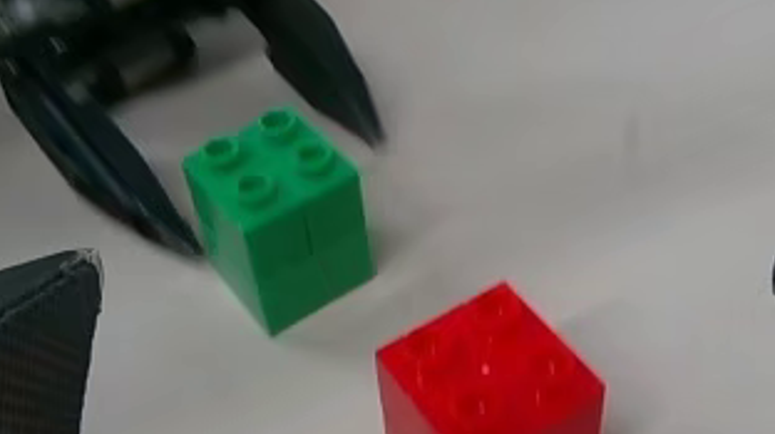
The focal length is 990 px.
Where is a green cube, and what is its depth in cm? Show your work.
Pixel: (276, 199)
Edge pixels: (238, 134), (331, 298)
Span in pixels = √((331 − 238)² + (298 − 134)²) = 189 px
True span ≈ 4.4 cm
Distance from the camera = focal length × true span / span in pixels = 990 × 4.4 / 189 = 23.0 cm
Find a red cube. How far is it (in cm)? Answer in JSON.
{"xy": [488, 398], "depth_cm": 17.2}
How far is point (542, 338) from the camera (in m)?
0.179
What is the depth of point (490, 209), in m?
0.246
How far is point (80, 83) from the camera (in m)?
0.278
